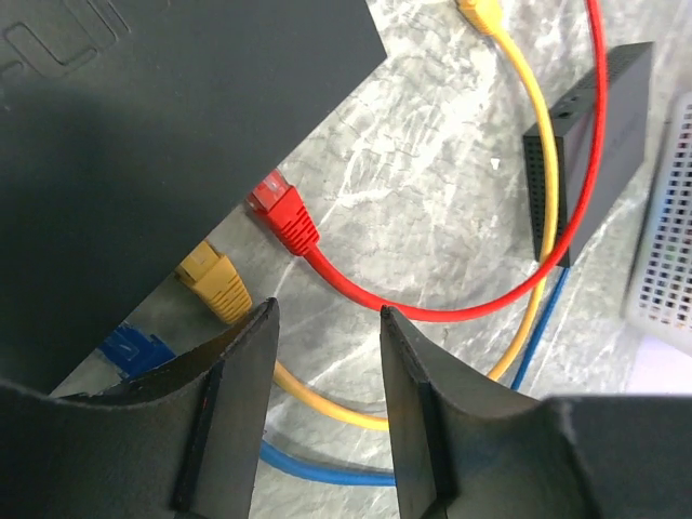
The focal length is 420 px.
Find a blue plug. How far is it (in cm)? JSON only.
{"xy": [135, 351], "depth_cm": 11.7}
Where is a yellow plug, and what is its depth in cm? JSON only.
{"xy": [216, 283], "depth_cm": 12.4}
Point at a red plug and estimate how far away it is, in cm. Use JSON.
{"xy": [283, 214], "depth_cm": 13.1}
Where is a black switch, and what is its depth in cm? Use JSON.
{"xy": [162, 130], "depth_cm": 9.5}
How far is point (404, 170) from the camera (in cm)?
19.2
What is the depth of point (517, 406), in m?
0.067
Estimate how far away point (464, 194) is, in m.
0.229
